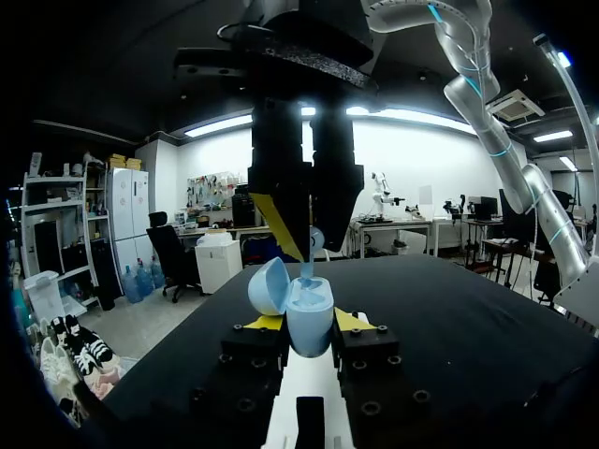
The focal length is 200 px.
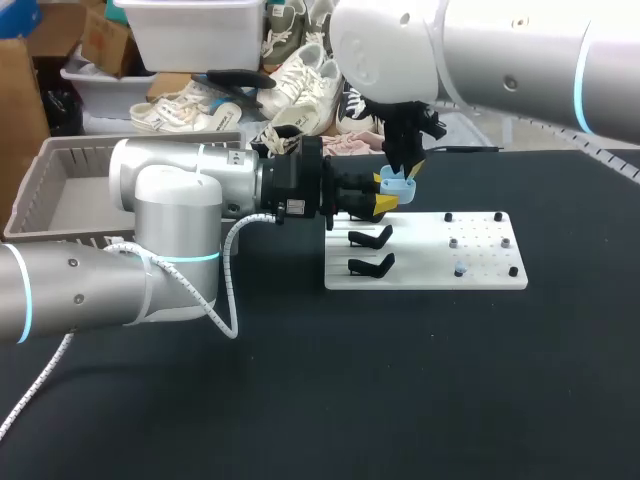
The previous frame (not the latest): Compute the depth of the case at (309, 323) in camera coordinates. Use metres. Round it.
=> 0.1 metres
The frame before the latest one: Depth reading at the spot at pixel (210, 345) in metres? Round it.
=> 0.2 metres
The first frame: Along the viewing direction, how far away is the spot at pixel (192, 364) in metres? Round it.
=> 0.2 metres
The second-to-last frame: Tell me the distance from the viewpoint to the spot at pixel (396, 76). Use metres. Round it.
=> 2.2 metres
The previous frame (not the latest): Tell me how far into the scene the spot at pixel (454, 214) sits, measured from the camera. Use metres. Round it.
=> 2.5 metres
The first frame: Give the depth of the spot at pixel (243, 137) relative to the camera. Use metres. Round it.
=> 3.0 metres
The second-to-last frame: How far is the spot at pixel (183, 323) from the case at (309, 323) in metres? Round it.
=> 0.3 metres
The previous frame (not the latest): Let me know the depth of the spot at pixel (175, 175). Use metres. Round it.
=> 3.1 metres
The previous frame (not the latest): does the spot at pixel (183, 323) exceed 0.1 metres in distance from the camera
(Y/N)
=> Y
